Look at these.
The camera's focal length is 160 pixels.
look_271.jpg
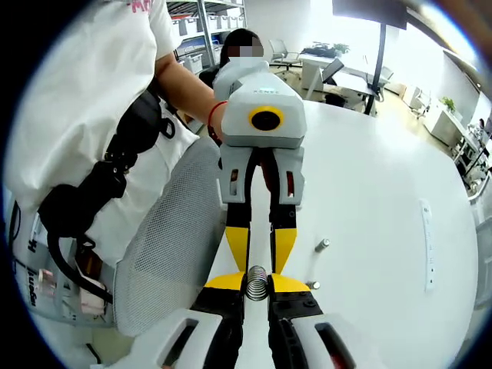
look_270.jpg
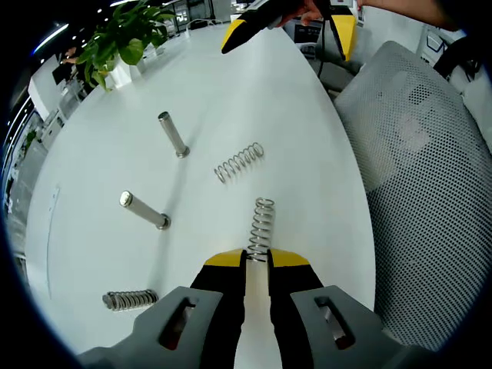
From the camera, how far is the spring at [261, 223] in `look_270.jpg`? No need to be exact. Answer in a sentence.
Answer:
I'd say 14cm.
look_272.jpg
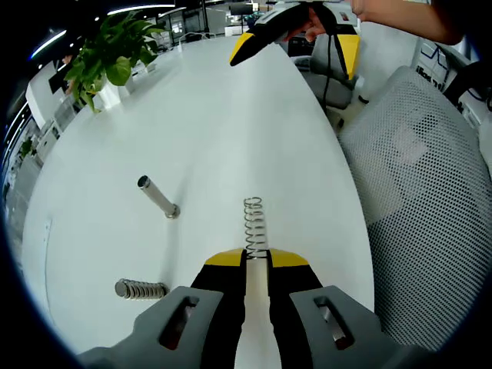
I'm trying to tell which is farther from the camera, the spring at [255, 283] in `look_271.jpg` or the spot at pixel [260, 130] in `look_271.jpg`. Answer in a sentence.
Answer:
That would be the spot at pixel [260, 130] in `look_271.jpg`.
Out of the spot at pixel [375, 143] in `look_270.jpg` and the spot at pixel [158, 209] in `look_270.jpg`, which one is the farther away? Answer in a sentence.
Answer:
The spot at pixel [375, 143] in `look_270.jpg` is further.
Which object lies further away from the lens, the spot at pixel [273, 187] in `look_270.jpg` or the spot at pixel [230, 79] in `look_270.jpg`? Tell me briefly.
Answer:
The spot at pixel [230, 79] in `look_270.jpg`.
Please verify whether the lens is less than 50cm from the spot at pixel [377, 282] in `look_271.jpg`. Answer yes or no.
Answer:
Yes.
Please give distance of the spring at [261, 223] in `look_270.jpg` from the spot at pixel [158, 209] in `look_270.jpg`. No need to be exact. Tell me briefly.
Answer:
Just about 10cm.
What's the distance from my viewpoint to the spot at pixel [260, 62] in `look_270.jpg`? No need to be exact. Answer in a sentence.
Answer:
It's about 31cm away.
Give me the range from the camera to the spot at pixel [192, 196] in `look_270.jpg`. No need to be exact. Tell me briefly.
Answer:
Roughly 15cm from the viewpoint.
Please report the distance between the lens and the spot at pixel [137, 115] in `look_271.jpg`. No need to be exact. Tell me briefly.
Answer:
Close to 16cm.
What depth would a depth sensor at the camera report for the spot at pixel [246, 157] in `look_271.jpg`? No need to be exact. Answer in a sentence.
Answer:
The spot at pixel [246, 157] in `look_271.jpg` sits about 16cm away.
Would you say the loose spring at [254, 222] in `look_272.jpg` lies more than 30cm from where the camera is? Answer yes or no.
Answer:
No.
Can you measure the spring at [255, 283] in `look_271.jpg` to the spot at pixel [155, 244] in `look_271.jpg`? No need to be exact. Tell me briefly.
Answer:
Somewhere around 23cm.
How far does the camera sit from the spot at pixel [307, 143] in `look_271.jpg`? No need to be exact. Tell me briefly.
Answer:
About 47cm from the camera.
